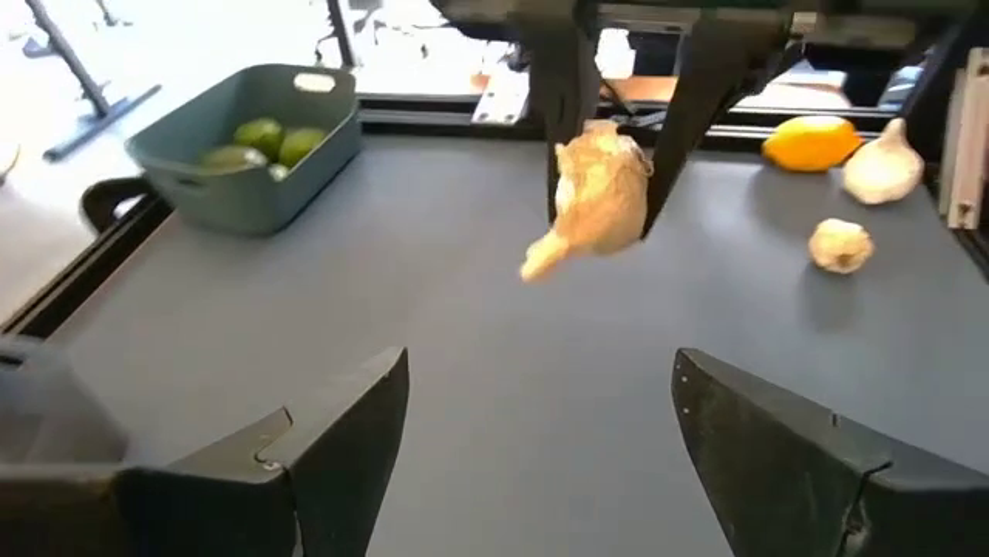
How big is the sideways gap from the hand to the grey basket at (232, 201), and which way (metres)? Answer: It comes to 0.236 m to the left.
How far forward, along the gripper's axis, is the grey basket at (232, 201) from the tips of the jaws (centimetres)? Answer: Still 32.1 cm.
